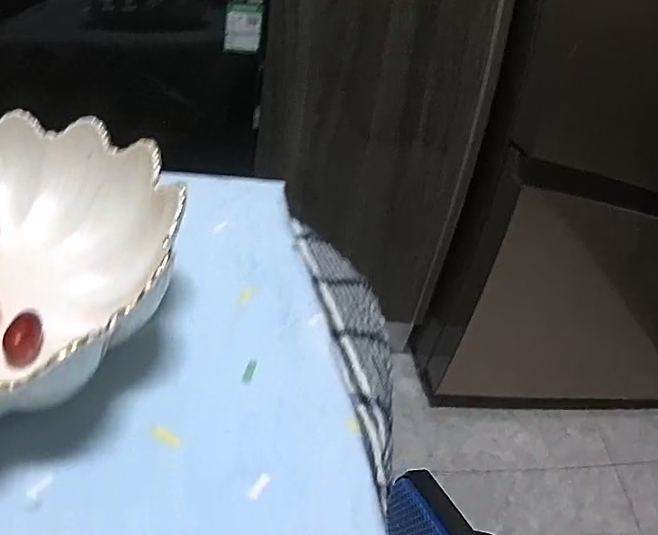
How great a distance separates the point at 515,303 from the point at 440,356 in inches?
6.80

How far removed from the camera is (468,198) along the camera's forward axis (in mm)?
869

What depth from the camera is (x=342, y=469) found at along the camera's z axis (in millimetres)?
240

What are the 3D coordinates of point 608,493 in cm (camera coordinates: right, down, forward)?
(55.6, 39.2, 89.3)

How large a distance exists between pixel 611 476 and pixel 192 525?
995 mm

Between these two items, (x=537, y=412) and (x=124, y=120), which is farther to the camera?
(x=537, y=412)

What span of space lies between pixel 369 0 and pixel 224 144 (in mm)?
290

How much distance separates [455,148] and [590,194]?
0.717ft

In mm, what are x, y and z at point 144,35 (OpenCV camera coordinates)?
(-225, -311, 656)

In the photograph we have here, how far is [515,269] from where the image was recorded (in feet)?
2.653

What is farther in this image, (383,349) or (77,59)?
(77,59)

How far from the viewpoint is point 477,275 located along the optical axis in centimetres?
84.2

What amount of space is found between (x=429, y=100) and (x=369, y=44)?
0.121m

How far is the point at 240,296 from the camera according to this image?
332mm

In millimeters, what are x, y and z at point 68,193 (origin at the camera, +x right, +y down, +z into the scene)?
(-177, -55, 352)

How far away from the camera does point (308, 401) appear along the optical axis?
271mm

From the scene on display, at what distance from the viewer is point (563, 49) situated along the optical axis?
66.0 cm

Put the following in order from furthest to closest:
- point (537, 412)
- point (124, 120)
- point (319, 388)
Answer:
point (537, 412)
point (124, 120)
point (319, 388)

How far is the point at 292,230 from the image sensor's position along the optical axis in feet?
1.311

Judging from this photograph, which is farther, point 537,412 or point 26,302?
point 537,412

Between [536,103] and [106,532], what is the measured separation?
28.17 inches

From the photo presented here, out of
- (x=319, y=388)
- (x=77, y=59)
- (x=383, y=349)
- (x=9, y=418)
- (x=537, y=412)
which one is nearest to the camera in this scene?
(x=9, y=418)

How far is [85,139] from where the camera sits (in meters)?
0.353
